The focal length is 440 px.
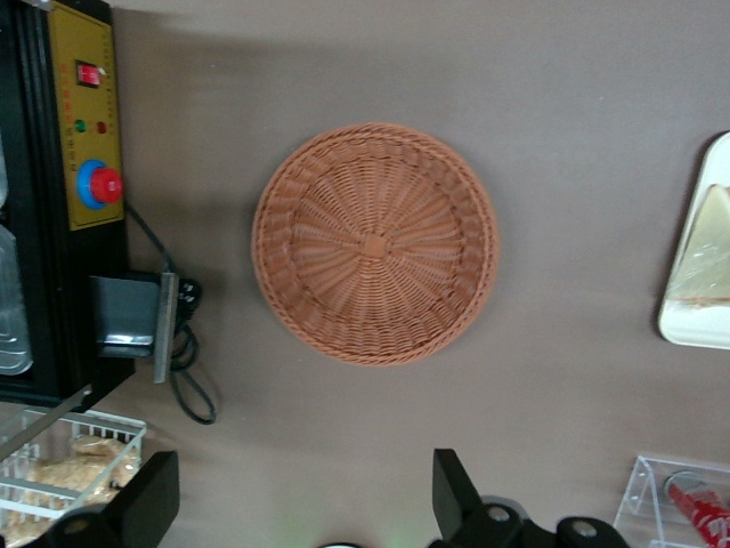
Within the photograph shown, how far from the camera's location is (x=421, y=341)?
1.833ft

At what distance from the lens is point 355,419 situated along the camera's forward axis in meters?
0.650

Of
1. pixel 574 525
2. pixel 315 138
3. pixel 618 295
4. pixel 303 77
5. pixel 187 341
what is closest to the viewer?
pixel 574 525

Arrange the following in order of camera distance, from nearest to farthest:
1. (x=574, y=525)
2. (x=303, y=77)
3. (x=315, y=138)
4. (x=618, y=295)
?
(x=574, y=525)
(x=315, y=138)
(x=303, y=77)
(x=618, y=295)

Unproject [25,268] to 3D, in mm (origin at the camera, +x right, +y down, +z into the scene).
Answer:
(-373, -12, 479)

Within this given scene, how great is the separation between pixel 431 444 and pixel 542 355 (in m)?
0.206

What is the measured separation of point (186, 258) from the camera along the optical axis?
23.89 inches

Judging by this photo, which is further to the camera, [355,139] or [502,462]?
[502,462]

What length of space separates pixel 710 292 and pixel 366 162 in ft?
1.504

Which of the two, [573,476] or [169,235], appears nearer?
[169,235]

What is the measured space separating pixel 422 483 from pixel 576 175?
486 millimetres

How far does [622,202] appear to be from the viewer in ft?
1.759

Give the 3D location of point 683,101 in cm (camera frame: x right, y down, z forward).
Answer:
(35.9, -20.3, 50.1)

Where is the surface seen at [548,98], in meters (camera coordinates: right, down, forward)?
(0.210, -0.211, 0.513)

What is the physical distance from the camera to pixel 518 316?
1.923ft

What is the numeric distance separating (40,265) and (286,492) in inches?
18.62

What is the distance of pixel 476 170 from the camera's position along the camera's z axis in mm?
541

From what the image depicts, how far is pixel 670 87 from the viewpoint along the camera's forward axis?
0.498m

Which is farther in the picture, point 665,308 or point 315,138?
point 665,308

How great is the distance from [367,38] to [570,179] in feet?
0.967

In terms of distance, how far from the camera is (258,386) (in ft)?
2.133

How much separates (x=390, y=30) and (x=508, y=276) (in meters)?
0.330

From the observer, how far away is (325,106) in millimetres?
537
